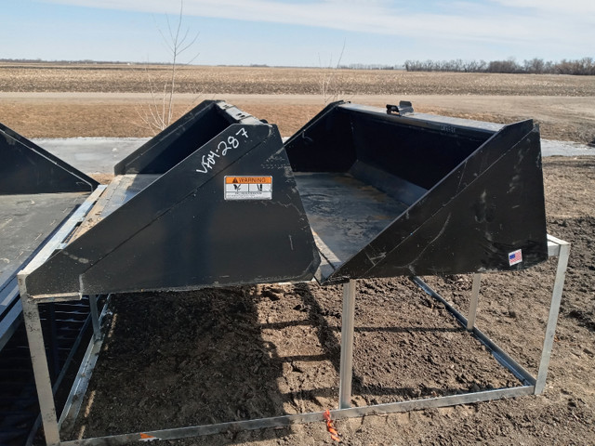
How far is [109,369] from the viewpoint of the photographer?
3143 millimetres

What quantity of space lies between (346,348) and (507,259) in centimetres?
90

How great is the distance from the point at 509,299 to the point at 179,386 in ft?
9.15

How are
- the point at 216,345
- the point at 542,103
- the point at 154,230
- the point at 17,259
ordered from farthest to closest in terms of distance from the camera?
the point at 542,103
the point at 216,345
the point at 17,259
the point at 154,230

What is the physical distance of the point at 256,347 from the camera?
3432 millimetres

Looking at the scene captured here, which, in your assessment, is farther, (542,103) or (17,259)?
(542,103)

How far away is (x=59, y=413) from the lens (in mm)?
2758

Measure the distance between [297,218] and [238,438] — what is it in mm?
1230

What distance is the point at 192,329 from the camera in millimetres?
3654

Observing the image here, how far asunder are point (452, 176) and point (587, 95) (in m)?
37.5

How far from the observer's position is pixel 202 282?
2121 millimetres

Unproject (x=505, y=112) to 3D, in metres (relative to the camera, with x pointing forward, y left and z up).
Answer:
(21.03, -8.56, 4.54)

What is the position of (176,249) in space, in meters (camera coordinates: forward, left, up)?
(2.07, 0.49, -0.11)

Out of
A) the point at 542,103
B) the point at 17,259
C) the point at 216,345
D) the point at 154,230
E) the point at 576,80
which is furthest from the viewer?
the point at 576,80

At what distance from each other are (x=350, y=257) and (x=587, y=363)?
2166 mm

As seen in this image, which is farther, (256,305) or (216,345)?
(256,305)

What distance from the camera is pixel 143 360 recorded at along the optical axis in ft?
10.7

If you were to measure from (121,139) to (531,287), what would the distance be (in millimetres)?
9663

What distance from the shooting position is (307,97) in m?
26.2

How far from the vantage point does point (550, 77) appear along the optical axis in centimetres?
6162

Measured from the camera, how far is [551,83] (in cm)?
4850

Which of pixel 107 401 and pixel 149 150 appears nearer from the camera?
pixel 107 401

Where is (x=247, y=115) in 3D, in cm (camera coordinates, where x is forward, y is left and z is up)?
(254, 25, 54)
